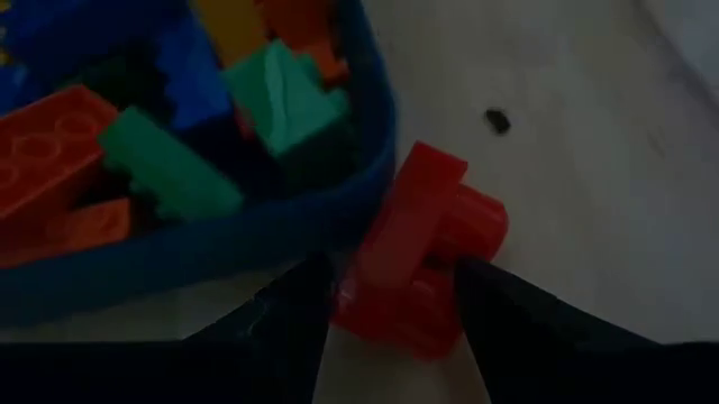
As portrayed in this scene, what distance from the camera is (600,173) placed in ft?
0.46

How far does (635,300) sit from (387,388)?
3.58 inches

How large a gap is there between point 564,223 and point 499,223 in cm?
4.9

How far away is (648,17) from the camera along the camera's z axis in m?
0.16

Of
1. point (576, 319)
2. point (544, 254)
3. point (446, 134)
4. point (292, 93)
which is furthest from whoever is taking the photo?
point (446, 134)

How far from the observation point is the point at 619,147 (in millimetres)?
143

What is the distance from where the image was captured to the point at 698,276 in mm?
125

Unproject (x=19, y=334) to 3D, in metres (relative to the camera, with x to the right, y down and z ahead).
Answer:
(-0.139, 0.053, 0.146)

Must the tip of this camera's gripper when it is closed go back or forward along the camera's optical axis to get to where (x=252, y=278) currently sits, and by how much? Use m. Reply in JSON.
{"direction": "forward", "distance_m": 0.033}

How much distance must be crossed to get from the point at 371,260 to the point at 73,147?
0.10 m

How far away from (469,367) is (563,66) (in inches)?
5.20

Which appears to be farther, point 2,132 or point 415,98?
point 415,98

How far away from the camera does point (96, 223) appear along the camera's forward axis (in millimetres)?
108

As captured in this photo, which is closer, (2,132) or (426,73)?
(2,132)

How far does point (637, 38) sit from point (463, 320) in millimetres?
153

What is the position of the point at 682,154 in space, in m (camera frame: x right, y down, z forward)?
(0.124, -0.020, 0.140)

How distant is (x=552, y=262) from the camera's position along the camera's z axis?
13.2 centimetres

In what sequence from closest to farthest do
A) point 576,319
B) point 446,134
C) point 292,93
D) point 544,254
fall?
point 576,319, point 292,93, point 544,254, point 446,134

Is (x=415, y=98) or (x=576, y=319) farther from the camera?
(x=415, y=98)

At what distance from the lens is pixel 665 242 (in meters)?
0.13

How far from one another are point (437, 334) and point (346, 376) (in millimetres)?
46

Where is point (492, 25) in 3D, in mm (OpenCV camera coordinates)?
(61, -85, 171)

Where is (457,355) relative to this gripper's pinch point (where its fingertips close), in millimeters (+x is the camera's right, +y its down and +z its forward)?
(22, 33, 16)

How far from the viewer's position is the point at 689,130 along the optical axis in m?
0.14

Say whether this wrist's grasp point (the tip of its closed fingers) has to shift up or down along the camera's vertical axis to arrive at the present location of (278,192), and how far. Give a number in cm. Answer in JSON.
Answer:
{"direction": "up", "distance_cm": 2.3}

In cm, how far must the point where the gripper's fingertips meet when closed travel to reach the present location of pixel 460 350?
4.2

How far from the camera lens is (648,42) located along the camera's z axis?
158 mm
